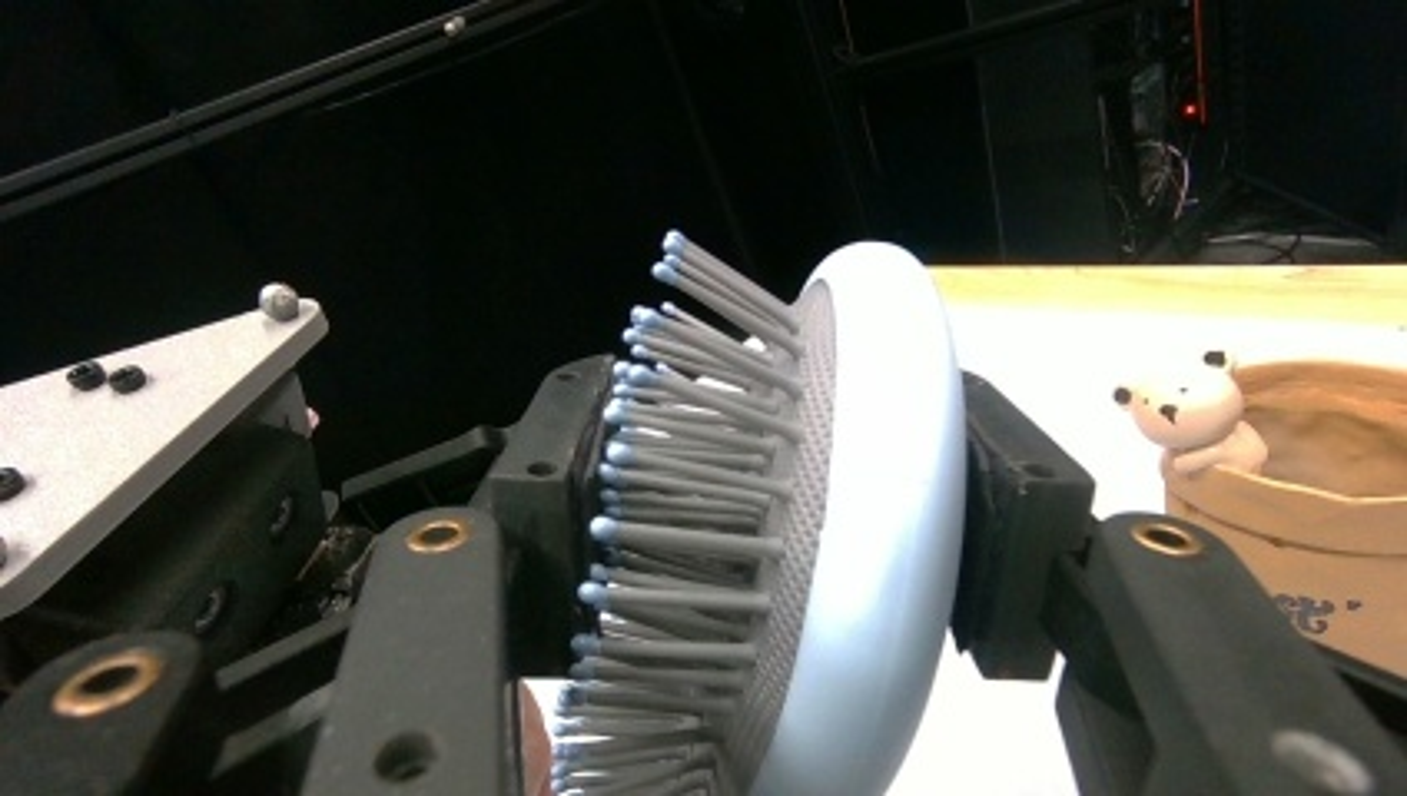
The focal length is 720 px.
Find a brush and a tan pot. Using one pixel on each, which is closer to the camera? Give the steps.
Brush: at (768, 588), depth: about 7.7 cm
Tan pot: at (1305, 519), depth: about 19.2 cm
Comparison: 7.7 < 19.2
Answer: brush
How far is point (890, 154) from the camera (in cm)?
148.8
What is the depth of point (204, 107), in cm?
89.6
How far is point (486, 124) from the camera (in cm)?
111.8
